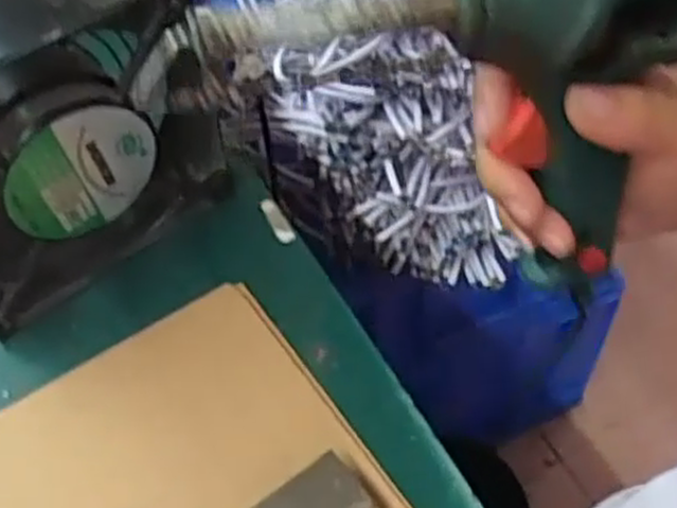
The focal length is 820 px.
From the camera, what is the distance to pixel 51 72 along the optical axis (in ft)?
1.01

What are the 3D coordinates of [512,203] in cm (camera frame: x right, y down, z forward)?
(6.8, -2.0, 31.1)

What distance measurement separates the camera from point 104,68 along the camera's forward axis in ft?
1.04

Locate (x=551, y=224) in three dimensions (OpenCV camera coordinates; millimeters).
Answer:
(85, -12, 316)

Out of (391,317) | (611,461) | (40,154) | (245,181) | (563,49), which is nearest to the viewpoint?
(563,49)

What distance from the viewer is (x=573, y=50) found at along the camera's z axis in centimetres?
27.2

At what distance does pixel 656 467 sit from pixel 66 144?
1.13 m

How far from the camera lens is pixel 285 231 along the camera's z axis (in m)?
0.38

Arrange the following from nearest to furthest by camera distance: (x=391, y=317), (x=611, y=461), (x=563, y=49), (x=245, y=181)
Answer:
(x=563, y=49) → (x=245, y=181) → (x=391, y=317) → (x=611, y=461)

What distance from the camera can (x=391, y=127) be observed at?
0.66 metres

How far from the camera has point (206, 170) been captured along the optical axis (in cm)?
37.0

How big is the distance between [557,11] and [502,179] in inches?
2.69

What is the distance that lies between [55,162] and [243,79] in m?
0.31

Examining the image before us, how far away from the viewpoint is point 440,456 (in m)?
0.31

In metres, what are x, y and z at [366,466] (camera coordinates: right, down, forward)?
(0.011, 0.079, 0.304)

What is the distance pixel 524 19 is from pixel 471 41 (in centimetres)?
1.9

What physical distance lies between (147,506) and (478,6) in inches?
8.15

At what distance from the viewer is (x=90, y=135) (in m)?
0.31

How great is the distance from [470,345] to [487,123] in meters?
0.78

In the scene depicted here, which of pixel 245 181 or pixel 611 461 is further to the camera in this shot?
pixel 611 461

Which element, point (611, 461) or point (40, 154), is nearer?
point (40, 154)

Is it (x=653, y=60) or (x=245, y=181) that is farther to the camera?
(x=245, y=181)

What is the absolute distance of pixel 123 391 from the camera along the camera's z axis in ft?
1.06
